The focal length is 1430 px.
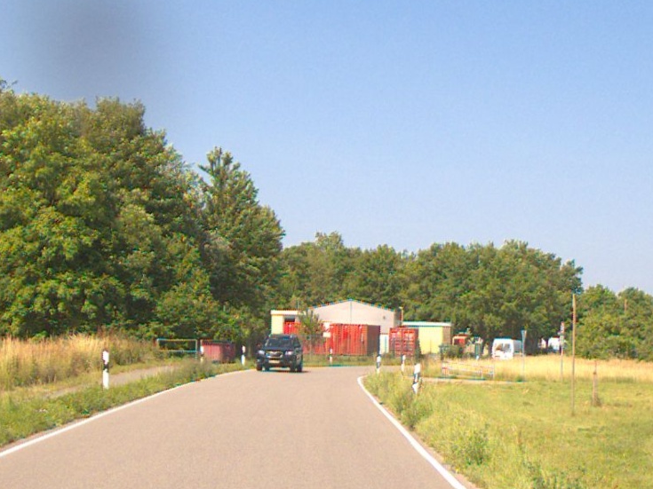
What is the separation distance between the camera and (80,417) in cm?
2703

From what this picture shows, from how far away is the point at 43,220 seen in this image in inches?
2932

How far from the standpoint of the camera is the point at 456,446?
1765 centimetres

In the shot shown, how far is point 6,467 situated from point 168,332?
5980 centimetres

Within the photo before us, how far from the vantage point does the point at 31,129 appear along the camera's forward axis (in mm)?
75775

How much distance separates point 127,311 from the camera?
7603cm

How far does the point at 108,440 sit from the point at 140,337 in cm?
5564

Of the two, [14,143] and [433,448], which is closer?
[433,448]

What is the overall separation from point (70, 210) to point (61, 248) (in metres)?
2.97

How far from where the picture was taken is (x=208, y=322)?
257 feet

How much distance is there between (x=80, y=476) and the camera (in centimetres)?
1564

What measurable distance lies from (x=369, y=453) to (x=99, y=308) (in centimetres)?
5731

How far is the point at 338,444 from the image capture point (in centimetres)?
2122

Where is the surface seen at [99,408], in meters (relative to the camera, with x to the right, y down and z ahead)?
(-4.73, 3.25, 29.75)

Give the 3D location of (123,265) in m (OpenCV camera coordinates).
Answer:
(-10.76, 1.09, 76.38)

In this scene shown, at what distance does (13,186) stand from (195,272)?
10682 millimetres

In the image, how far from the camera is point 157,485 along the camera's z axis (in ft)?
48.7

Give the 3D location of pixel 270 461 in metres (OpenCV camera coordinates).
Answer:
(-0.71, 2.61, 18.07)

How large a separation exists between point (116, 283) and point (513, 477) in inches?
2462
